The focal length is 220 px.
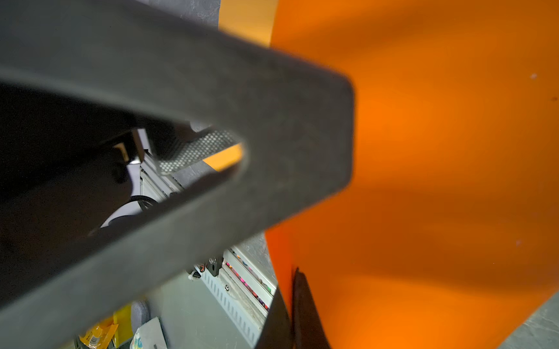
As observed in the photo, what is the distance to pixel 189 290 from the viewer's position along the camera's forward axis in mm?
504

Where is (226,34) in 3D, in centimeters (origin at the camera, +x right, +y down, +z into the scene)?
(-0.7, -1.8, 2.9)

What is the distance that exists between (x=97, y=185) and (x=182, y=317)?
0.585 metres

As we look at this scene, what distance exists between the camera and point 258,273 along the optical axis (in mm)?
326

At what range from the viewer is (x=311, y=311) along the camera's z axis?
72mm

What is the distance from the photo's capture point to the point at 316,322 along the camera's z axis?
0.222 ft

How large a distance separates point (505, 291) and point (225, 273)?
355mm

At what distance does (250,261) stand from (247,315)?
0.293 feet

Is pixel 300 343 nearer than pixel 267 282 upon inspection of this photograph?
Yes

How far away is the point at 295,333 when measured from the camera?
67mm

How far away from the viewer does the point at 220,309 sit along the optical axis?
0.413 meters

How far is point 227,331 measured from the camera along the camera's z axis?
40.9 cm

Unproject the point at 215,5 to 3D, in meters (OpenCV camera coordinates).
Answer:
(-0.093, -0.232, 0.311)

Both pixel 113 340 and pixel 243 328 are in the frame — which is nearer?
pixel 243 328

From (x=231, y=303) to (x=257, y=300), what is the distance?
0.077 meters

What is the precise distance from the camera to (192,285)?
48.8 centimetres

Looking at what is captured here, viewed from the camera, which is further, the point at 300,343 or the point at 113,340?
the point at 113,340
